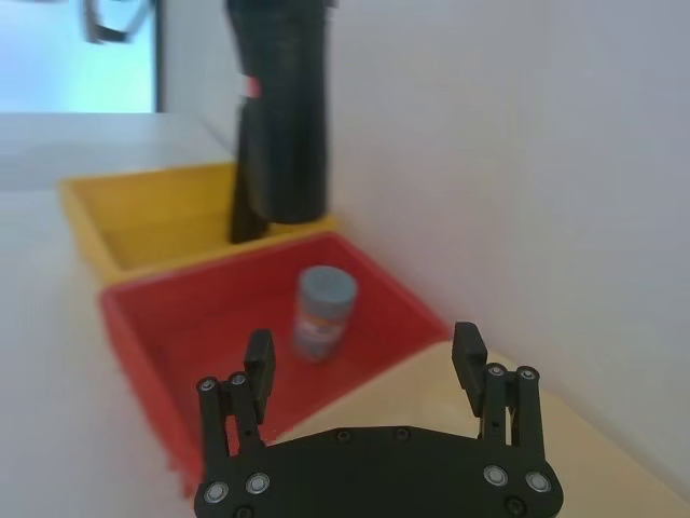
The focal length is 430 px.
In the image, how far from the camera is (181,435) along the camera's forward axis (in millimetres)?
243

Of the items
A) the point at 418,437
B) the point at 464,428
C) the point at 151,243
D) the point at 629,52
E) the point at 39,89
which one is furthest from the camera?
the point at 39,89

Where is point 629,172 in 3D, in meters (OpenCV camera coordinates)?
(0.190, -0.058, 0.283)

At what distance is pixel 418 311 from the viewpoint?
0.391 metres

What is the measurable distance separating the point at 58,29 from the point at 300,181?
832 millimetres

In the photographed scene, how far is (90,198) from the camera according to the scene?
0.453 meters

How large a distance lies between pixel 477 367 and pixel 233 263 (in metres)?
0.276

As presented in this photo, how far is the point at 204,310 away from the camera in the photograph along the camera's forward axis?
15.27 inches

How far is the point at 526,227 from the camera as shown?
34.8cm

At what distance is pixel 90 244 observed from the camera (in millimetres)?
371

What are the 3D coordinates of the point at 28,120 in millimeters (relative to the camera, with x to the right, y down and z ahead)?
(-506, -220, 666)

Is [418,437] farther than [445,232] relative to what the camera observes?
No

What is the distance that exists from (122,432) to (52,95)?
0.797 metres

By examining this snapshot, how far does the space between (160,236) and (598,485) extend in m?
0.484

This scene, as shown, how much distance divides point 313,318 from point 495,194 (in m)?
0.191

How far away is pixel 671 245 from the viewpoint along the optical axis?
0.887 feet

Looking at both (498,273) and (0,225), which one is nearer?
(498,273)

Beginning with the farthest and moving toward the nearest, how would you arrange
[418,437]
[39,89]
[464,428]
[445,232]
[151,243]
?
[39,89] → [151,243] → [445,232] → [464,428] → [418,437]

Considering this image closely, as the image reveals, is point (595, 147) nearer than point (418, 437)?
No

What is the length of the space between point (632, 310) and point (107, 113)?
0.826 m

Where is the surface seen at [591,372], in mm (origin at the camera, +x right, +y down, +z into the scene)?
(188, 88, 323)

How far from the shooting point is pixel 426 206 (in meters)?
0.434

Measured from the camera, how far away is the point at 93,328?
0.372 metres
